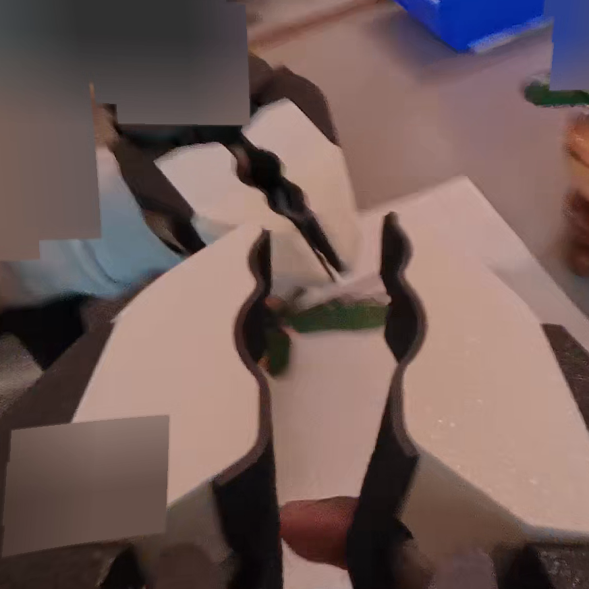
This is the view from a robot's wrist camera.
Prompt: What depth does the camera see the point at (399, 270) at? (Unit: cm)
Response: 10.4 centimetres from the camera.

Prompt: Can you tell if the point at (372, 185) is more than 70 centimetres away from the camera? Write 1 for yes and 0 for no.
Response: 0

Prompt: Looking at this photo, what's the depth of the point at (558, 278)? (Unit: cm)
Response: 26.8 centimetres, roughly.

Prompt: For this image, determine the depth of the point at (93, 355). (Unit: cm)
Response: 8.9 centimetres or so.

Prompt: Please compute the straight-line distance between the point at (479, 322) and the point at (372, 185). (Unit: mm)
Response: They're about 301 millimetres apart.

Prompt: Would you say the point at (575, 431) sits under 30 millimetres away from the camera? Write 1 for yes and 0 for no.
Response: 0

